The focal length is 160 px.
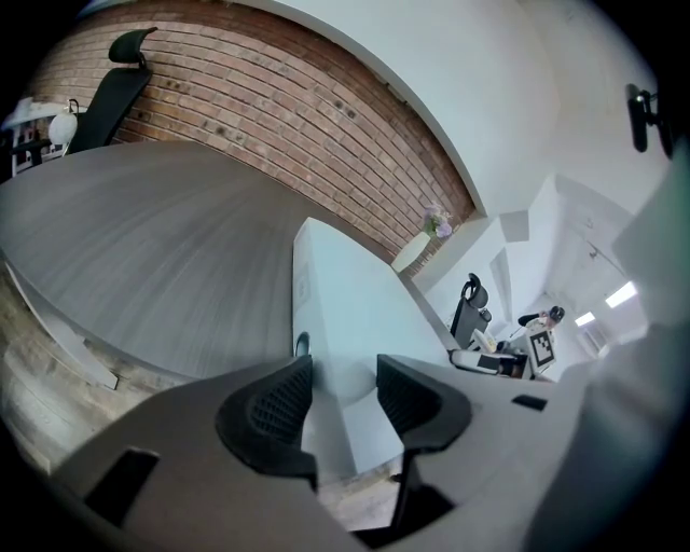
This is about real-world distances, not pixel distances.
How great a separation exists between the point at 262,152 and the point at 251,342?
0.79m

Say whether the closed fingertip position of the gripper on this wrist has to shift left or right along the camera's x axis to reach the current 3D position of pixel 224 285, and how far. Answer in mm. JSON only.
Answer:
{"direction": "left", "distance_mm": 143}

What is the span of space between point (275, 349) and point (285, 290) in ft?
0.29

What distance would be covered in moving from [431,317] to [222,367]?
0.63m

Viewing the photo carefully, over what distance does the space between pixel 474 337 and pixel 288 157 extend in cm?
197.6

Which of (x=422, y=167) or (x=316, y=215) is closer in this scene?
(x=316, y=215)

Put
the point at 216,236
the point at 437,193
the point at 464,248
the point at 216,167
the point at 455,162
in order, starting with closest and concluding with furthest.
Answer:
the point at 216,236 → the point at 216,167 → the point at 455,162 → the point at 437,193 → the point at 464,248

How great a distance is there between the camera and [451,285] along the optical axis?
3.798 feet

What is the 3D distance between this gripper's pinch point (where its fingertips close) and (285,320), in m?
0.10

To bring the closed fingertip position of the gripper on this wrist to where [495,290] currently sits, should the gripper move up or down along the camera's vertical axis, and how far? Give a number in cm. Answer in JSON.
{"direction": "down", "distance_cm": 20.2}

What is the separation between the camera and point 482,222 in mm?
942

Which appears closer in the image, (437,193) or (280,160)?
(280,160)

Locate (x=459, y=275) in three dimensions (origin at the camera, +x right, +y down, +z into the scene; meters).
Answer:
(0.903, 0.004, 1.114)

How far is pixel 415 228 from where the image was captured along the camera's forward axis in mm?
1019

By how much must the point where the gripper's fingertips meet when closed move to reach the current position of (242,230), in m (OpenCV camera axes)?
(-0.187, -0.132, 0.138)

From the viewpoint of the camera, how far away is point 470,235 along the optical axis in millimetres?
998

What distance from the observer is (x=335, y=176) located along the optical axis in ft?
2.35

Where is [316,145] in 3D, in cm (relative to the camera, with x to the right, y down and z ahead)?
(-12.8, -58.7, 60.7)

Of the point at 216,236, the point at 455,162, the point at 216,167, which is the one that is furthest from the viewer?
the point at 455,162

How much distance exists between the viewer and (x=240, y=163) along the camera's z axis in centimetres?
54.1

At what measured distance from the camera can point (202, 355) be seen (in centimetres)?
9.7

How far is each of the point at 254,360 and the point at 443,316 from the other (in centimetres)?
174.5

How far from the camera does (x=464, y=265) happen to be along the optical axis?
41.85 inches

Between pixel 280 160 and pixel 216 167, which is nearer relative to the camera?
pixel 216 167

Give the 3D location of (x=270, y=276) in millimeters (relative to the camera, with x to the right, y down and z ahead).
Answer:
(-105, 2, 215)

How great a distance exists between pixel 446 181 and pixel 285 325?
1177 millimetres

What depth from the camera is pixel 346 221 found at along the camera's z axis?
0.88 m
